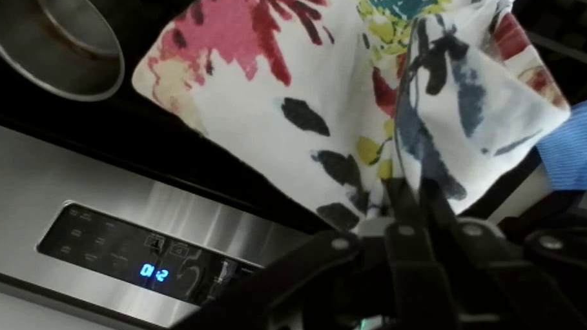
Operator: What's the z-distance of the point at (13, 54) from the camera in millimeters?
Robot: 531
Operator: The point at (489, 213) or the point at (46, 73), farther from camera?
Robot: point at (489, 213)
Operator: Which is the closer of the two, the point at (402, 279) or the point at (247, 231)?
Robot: point at (402, 279)
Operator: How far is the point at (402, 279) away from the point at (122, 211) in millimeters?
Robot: 542
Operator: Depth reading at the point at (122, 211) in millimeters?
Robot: 589
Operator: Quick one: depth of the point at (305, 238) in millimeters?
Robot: 600
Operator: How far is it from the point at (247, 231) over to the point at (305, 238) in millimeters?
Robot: 72
